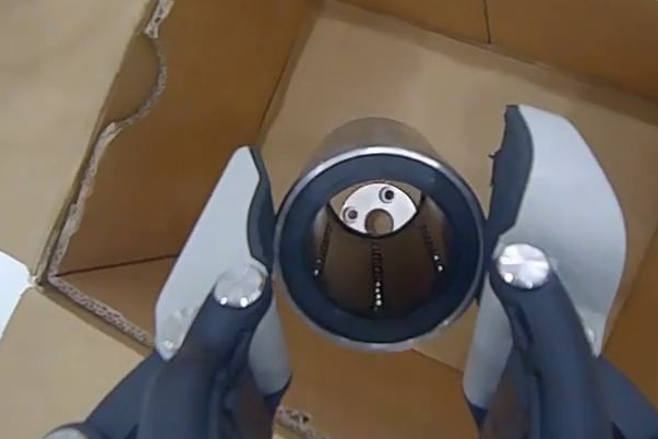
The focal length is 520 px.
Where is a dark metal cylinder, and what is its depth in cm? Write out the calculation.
Pixel: (380, 295)
Edges: (305, 167), (452, 320)
Size in pixels = √((452 - 305)² + (320 - 167)²) = 212 px
Actual size ≈ 4.5 cm
Distance = focal length · actual size / size in pixels = 520 · 4.5 / 212 = 11.0 cm
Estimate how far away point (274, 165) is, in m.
0.403
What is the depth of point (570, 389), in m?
0.070
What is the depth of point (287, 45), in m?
0.395
